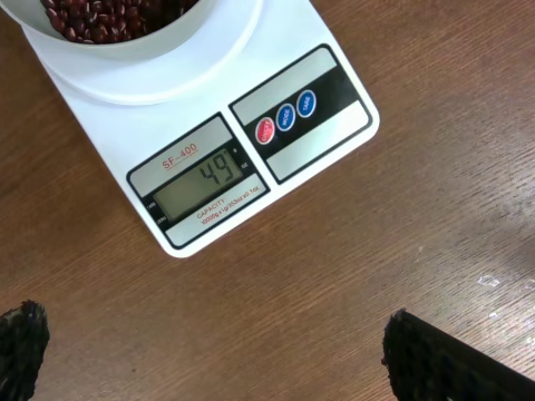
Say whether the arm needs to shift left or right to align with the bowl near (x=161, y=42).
Left
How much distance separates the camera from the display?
About 21.4 cm
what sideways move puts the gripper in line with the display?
Left 0.4 cm
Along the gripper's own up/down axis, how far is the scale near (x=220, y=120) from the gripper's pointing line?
Up 2.2 cm
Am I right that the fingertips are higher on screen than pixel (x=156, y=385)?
Yes
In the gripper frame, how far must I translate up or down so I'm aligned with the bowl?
Up 6.4 cm
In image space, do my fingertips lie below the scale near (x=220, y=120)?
Yes
